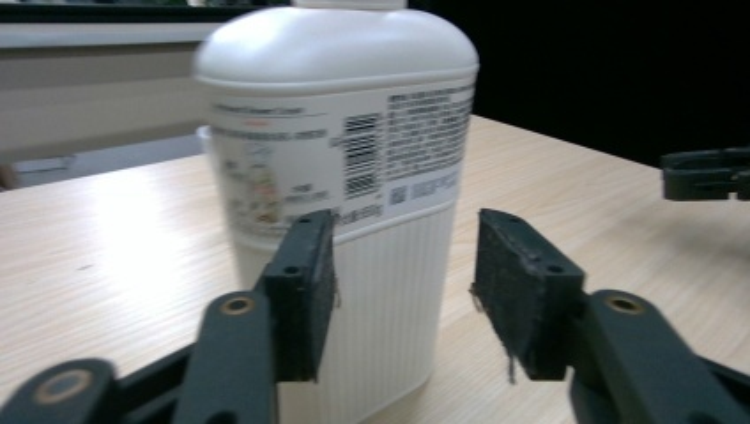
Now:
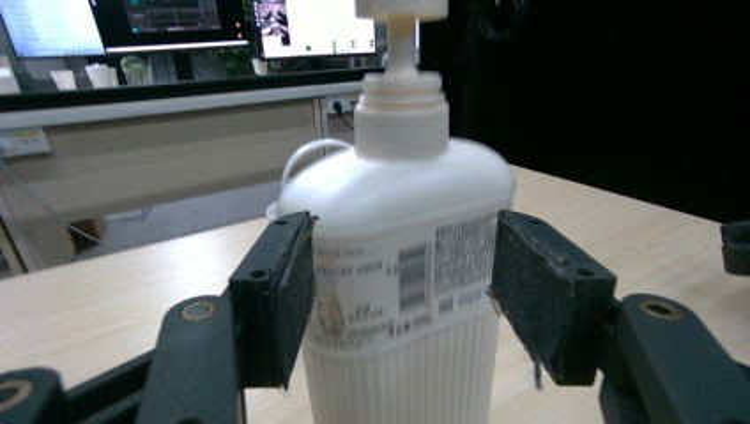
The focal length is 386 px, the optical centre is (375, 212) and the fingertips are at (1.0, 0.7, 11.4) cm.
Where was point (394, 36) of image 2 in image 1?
out of view
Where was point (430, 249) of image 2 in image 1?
[382, 124]
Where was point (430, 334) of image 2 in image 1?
[380, 230]
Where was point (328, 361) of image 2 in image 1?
[260, 255]
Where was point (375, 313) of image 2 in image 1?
[316, 195]
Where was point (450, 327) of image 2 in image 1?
[402, 223]
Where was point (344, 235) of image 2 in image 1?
[278, 91]
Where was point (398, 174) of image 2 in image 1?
[346, 23]
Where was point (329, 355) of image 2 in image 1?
[262, 248]
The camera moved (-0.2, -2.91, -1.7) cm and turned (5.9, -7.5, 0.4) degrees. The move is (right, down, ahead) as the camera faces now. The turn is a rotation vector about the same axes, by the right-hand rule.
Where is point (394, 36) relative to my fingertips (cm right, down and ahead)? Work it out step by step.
In image 1: out of view, so can't triangulate
Depth ≈ 12.9 cm
Right of the camera = (x - centre x) × depth / focal length = (394 - 375) × 12.9 / 386 = 0.6 cm
Down from the camera = (y - centre y) × depth / focal length = (36 - 212) × 12.9 / 386 = -5.9 cm
Offset = (right, down, depth) - fingertips = (0.6, -5.9, 12.9) - (1.0, 0.7, 11.4) = (-0.4, -6.6, 1.5) cm
Is that point where the fingertips would close? no
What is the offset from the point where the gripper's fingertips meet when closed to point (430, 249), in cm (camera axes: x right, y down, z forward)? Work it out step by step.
In image 1: (382, 124)
Lens distortion: small
Corrected for the turn = (382, 124) rotated by (-5.9, 7.5, -0.4) degrees = (432, 164)
Parallax in y = 164 - 249 = -85 px
Pixels from centre = 164 - 212 = -48 px
Depth = (focal length × move down - pixels from centre × move ahead) / parallax = (386 × (-2.91) - (-48) × (-1.7)) / (-85) = (-1123.26 - 81.6) / (-85) = -1204.86 / (-85) = 14.2 cm
Right of the camera = (x - centre x) × depth / focal length = (430 - 375) × 14.2 / 386 = 2.0 cm
Down from the camera = (y - centre y) × depth / focal length = (249 - 212) × 14.2 / 386 = 1.4 cm
Offset = (right, down, depth) - fingertips = (2.0, 1.4, 14.2) - (1.0, 0.7, 11.4) = (1.0, 0.7, 2.8) cm
Is that point where the fingertips would close? no
